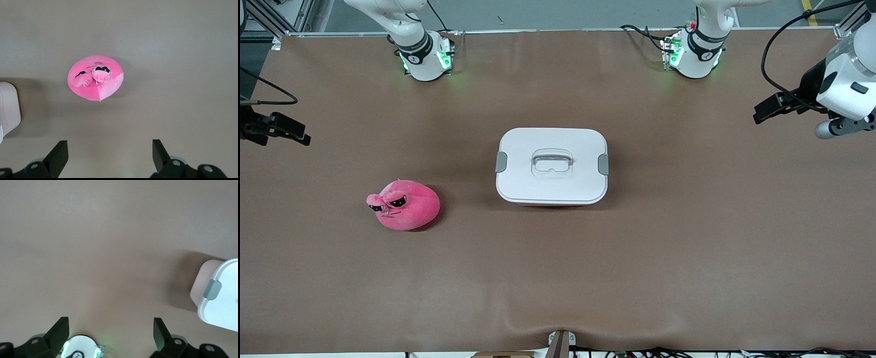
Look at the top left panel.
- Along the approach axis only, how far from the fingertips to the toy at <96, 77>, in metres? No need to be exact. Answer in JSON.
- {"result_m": 0.24}
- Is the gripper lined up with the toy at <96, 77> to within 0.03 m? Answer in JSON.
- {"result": false}
